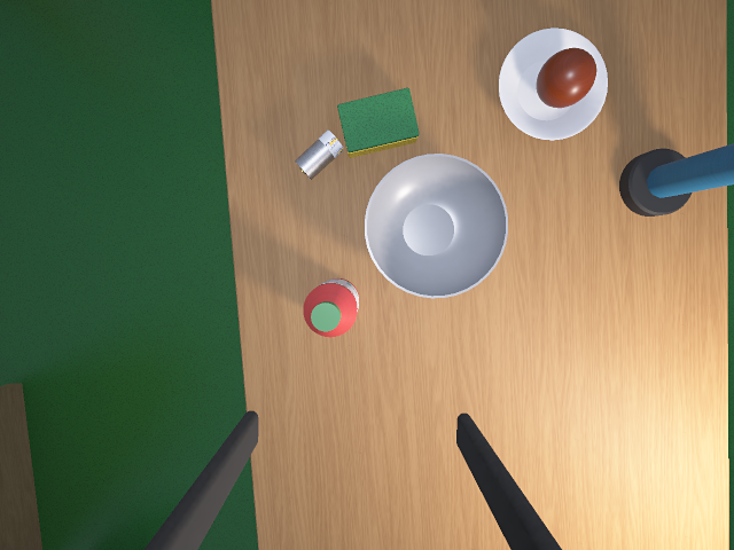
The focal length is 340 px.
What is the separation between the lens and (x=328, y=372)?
0.493m

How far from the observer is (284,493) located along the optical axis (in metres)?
0.503

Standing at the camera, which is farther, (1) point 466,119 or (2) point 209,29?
(2) point 209,29

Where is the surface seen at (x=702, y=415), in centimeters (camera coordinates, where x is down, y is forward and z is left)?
(20.6, 49.5, -49.2)

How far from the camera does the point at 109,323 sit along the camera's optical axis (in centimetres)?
139.3

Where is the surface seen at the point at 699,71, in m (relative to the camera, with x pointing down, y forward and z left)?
(-0.282, 0.468, -0.460)

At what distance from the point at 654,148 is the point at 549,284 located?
0.781 feet

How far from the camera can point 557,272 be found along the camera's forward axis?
48.4 centimetres

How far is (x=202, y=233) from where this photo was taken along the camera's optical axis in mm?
1371

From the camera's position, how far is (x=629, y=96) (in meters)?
0.470

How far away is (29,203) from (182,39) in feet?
2.975

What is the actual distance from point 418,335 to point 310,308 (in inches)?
7.32

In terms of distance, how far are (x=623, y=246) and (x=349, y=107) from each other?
43.1 cm

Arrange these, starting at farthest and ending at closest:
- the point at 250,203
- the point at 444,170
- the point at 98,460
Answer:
the point at 98,460
the point at 250,203
the point at 444,170

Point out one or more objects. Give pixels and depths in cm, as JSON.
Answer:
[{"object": "sponge", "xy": [379, 123], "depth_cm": 44.3}, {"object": "ball", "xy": [565, 78], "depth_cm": 40.6}, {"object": "battery", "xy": [319, 155], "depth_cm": 44.4}, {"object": "plate", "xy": [525, 94], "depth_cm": 46.6}, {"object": "bowl", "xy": [436, 226], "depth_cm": 47.7}, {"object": "bottle", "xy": [330, 308], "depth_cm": 34.7}]

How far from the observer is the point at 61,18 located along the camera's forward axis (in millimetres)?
1326

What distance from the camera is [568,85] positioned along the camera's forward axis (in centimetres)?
40.9

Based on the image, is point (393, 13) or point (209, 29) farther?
point (209, 29)
